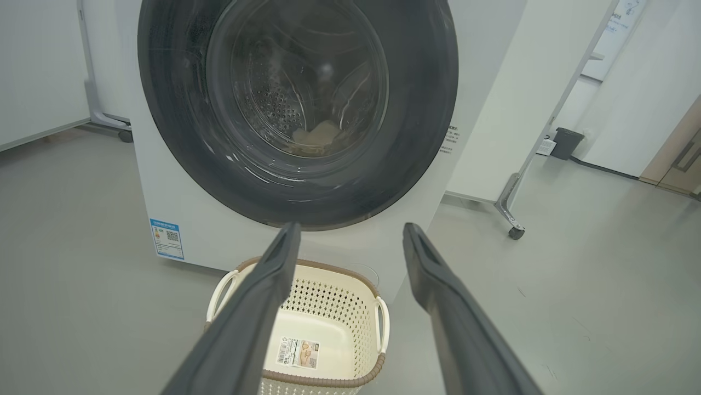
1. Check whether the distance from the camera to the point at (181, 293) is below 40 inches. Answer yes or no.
Yes
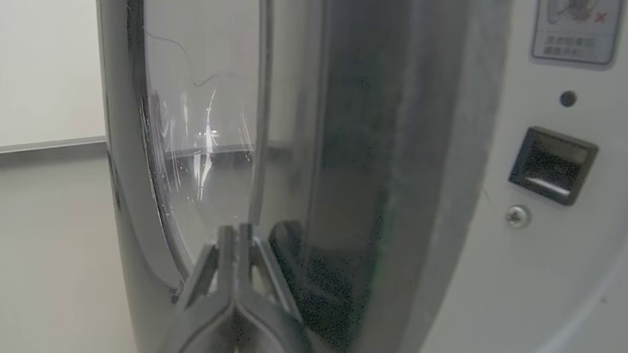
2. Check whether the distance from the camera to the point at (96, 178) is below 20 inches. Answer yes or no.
No
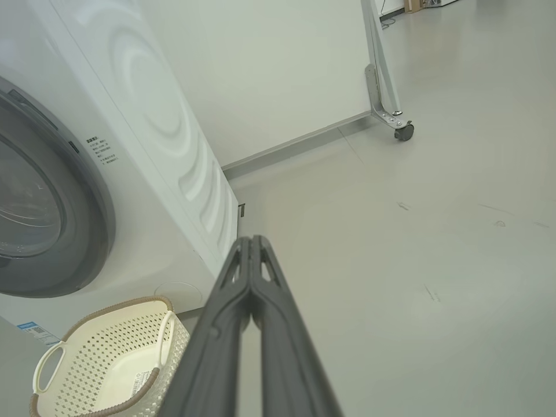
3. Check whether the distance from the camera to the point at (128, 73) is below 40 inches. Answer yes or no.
Yes
